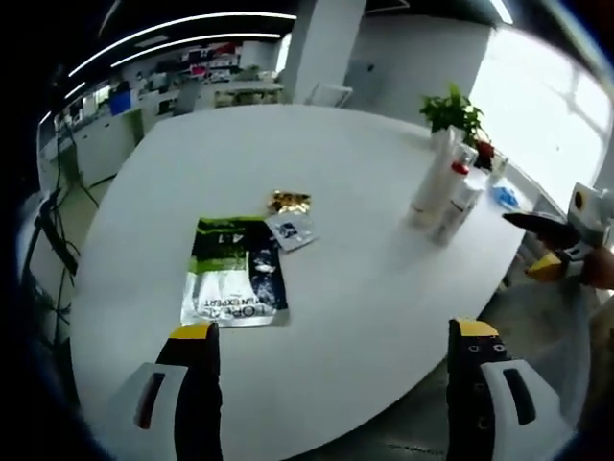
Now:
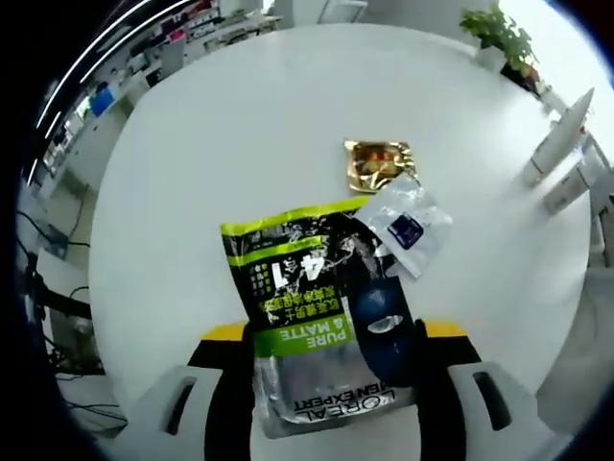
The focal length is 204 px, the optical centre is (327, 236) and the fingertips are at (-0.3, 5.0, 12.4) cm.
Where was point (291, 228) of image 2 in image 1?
[233, 223]
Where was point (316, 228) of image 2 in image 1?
[244, 224]
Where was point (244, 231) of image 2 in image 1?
[210, 221]
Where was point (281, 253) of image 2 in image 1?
[225, 231]
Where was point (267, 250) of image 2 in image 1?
[218, 229]
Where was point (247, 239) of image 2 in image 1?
[211, 224]
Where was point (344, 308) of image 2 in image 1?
[246, 256]
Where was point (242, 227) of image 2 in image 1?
[210, 219]
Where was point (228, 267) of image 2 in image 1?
[195, 234]
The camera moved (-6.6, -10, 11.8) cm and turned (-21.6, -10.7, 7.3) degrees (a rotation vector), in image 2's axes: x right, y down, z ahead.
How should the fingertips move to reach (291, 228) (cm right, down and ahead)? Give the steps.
Same point in image 1: (233, 223)
Lens distortion: small
With the camera's turn undone = (233, 223) rotated by (21.6, 10.7, -7.3) degrees = (264, 154)
Shift in y = 154 − 228 = -74 px
Pixels from centre = 154 − 236 = -82 px
Depth = (focal length × move down − pixels from centre × move ahead) / shift = (204 × (-10) − (-82) × 11.8) / (-74) = (-2040 − (-967.6)) / (-74) = -1072.4 / (-74) = 14.5 cm
Right of the camera = (x − centre x) × depth / focal length = (291 − 327) × 14.5 / 204 = -2.6 cm
Down from the camera = (y − centre y) × depth / focal length = (228 − 236) × 14.5 / 204 = -0.6 cm
From the fingertips = (right, down, depth) − fingertips = (-2.6, -0.6, 14.5) − (-0.3, 5.0, 12.4) = (-2.3, -5.6, 2.1) cm
Would closing now pinch that exact spot? no
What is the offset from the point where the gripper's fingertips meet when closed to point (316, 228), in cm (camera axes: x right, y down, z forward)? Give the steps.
Same point in image 1: (244, 224)
Lens distortion: small
With the camera's turn undone = (244, 224) rotated by (21.6, 10.7, -7.3) degrees = (275, 153)
Shift in y = 153 − 228 = -75 px
Pixels from centre = 153 − 236 = -83 px
Depth = (focal length × move down − pixels from centre × move ahead) / shift = (204 × (-10) − (-83) × 11.8) / (-75) = (-2040 − (-979.4)) / (-75) = -1060.6 / (-75) = 14.1 cm
Right of the camera = (x − centre x) × depth / focal length = (316 − 327) × 14.1 / 204 = -0.8 cm
Down from the camera = (y − centre y) × depth / focal length = (228 − 236) × 14.1 / 204 = -0.6 cm
From the fingertips = (right, down, depth) − fingertips = (-0.8, -0.6, 14.1) − (-0.3, 5.0, 12.4) = (-0.5, -5.6, 1.7) cm
Would closing now pinch that exact spot? no
